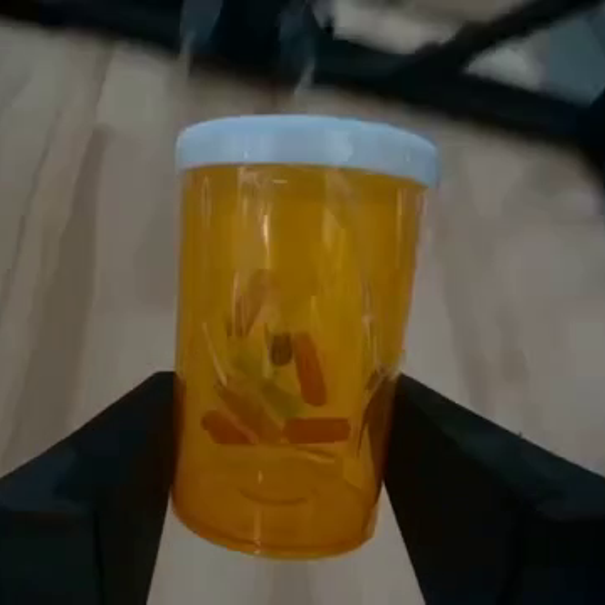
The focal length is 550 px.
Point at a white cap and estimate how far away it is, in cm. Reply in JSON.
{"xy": [247, 140], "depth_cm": 8.2}
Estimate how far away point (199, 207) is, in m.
0.090
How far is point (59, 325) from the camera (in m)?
0.313
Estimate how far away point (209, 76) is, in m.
0.478
